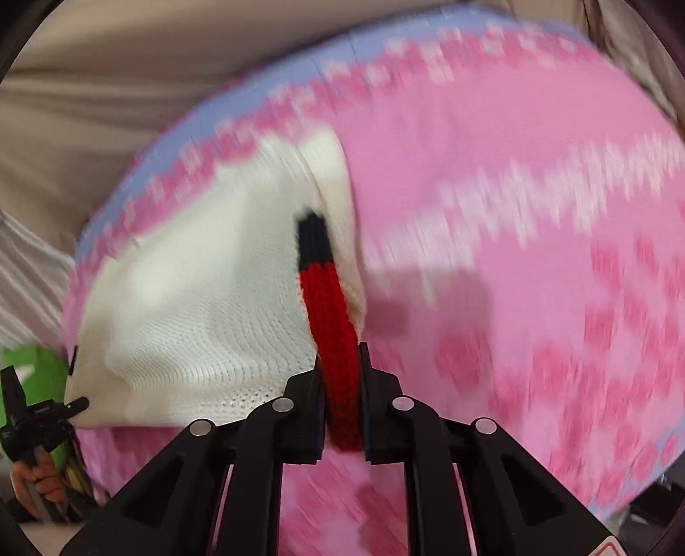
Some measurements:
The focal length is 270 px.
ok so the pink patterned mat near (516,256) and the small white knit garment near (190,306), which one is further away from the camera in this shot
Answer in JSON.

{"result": "small white knit garment"}

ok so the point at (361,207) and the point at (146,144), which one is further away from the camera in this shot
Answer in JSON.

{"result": "point at (146,144)"}

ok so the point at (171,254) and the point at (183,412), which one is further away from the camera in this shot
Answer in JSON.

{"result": "point at (171,254)"}

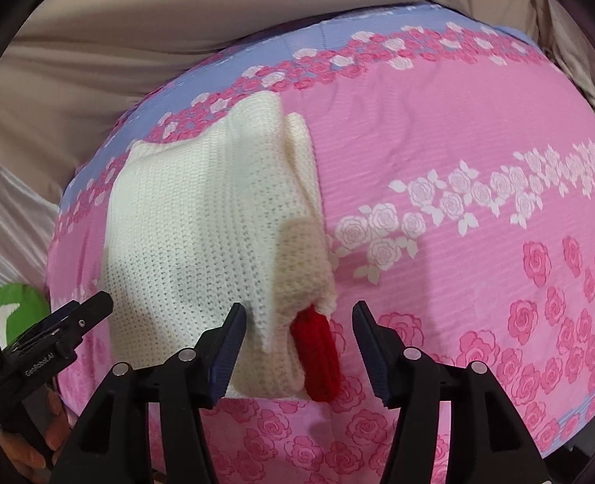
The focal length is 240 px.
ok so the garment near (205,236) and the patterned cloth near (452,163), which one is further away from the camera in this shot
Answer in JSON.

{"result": "patterned cloth"}

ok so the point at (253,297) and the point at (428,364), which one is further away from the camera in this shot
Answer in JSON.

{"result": "point at (253,297)"}

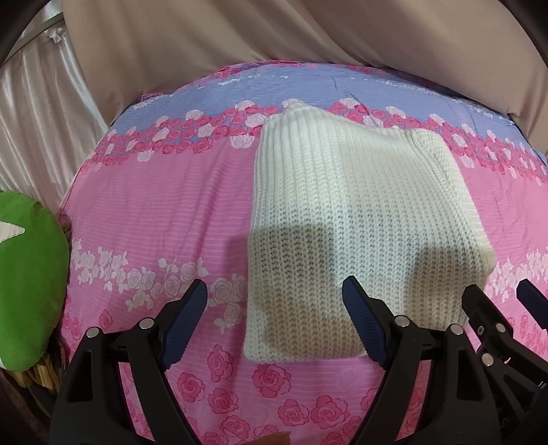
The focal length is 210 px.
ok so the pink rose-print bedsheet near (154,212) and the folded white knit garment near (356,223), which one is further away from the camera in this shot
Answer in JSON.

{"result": "pink rose-print bedsheet"}

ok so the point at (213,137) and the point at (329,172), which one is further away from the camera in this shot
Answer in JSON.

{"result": "point at (213,137)"}

